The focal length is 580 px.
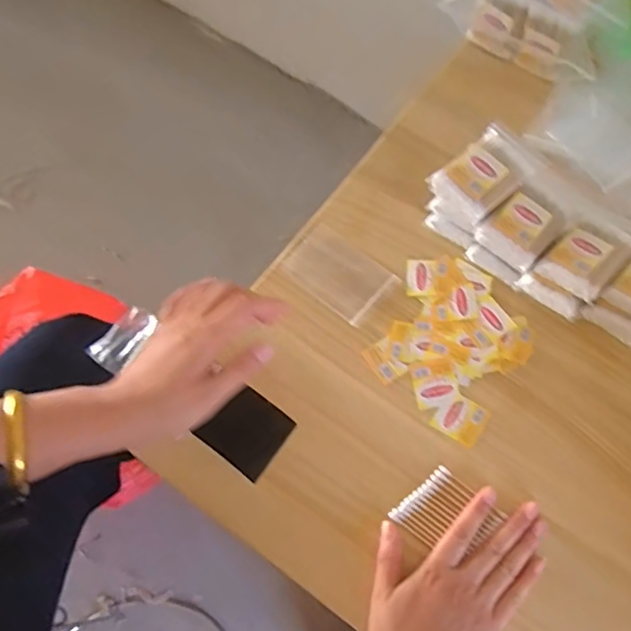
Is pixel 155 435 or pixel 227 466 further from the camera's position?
pixel 227 466

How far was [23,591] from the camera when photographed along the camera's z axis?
0.530m

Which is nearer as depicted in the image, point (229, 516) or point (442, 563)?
point (442, 563)

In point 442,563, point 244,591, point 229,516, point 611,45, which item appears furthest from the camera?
point 244,591

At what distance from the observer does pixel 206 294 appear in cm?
45.1

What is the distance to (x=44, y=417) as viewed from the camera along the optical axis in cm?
39.0

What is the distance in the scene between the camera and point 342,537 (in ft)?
1.561

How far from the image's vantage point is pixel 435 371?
0.520 metres

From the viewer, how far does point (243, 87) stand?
52.13 inches

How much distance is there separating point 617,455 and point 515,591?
147 millimetres

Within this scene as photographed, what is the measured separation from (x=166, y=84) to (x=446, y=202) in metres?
0.960

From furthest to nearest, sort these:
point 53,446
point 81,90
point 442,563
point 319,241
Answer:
point 81,90
point 319,241
point 442,563
point 53,446

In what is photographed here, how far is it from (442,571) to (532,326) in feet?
0.779

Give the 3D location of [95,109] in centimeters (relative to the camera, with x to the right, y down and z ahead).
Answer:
(-45.4, -42.5, 130.5)

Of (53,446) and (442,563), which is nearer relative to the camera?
(53,446)

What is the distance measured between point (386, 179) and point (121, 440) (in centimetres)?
36.0

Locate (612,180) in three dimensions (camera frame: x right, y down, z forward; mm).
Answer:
(298, -135, 570)

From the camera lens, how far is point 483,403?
0.504m

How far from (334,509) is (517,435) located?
17.1 cm

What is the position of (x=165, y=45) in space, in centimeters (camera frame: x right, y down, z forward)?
(-31.2, -56.7, 132.4)

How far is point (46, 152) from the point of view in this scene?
4.265ft

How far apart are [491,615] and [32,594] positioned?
0.405 metres

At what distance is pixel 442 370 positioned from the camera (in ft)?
1.704
